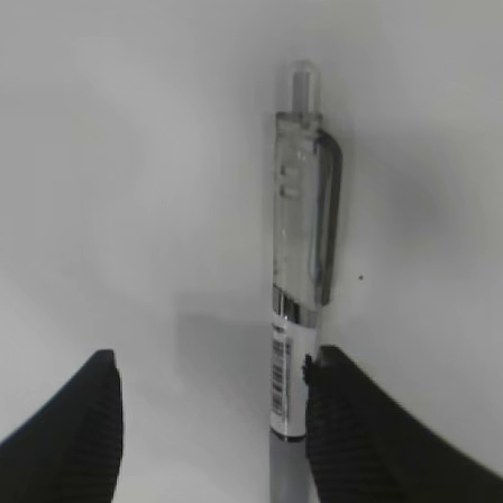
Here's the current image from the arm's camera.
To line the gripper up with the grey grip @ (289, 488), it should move 2 centimeters to the right and 5 centimeters down.
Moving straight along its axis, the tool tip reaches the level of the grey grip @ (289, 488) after 1 centimeter.
